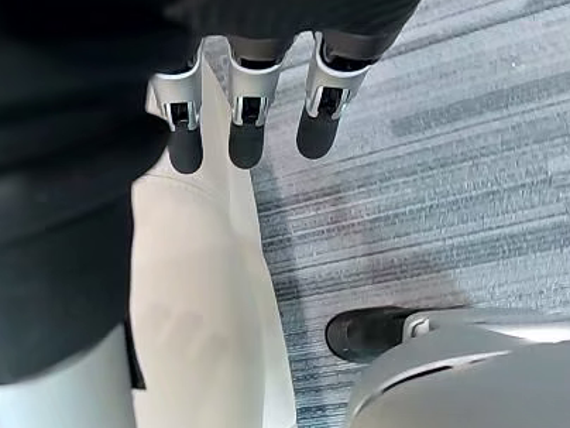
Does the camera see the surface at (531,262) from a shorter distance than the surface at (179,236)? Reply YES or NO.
NO
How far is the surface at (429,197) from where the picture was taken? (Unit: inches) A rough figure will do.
Depth: 23 in.
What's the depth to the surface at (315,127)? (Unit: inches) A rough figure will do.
About 6 in.
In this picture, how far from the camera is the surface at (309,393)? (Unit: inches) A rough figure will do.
That's 23 in.
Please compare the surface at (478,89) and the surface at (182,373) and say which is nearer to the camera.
Pretty sure it's the surface at (182,373).
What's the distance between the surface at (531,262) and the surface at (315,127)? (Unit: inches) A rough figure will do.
Looks like 20 in.
